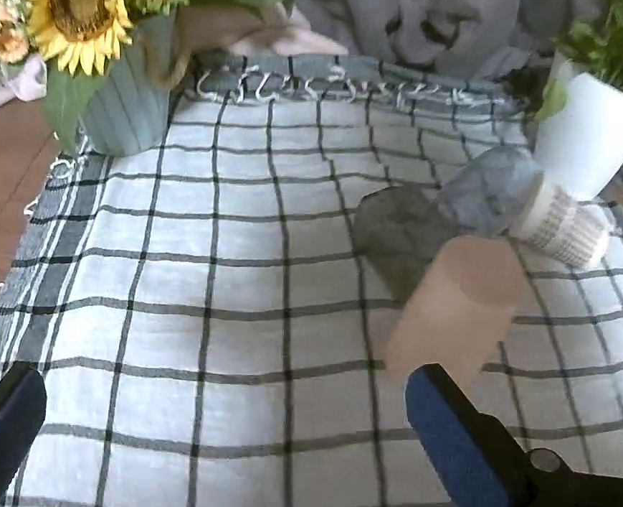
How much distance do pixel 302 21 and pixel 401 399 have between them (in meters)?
0.509

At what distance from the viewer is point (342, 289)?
357mm

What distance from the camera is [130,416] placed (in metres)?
0.265

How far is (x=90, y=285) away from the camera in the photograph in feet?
1.070

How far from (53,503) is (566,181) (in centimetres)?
60.1

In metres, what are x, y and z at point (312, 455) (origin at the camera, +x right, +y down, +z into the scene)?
(0.005, 0.131, 0.266)

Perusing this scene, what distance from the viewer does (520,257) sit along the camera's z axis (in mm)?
404

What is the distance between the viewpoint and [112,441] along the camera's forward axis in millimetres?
251

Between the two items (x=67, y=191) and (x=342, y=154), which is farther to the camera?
(x=342, y=154)

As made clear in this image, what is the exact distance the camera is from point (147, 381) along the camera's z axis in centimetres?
28.4

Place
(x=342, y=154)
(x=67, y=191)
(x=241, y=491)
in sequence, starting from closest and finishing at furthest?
1. (x=241, y=491)
2. (x=67, y=191)
3. (x=342, y=154)

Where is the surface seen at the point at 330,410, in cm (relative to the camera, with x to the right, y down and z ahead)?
(1.6, 10.6, 28.9)

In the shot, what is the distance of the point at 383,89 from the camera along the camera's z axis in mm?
552

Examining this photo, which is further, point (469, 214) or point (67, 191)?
point (67, 191)

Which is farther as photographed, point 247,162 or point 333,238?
point 247,162

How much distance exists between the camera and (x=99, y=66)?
28.5 centimetres

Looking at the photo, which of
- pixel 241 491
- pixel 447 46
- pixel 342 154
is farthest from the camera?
pixel 447 46

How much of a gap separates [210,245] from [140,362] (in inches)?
4.81

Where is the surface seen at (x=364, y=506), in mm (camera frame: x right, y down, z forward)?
(40, 158, 246)

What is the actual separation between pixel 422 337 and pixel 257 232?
0.183m

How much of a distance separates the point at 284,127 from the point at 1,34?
331 mm

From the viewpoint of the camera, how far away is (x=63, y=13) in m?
0.260

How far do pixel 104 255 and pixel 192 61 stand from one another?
309 mm
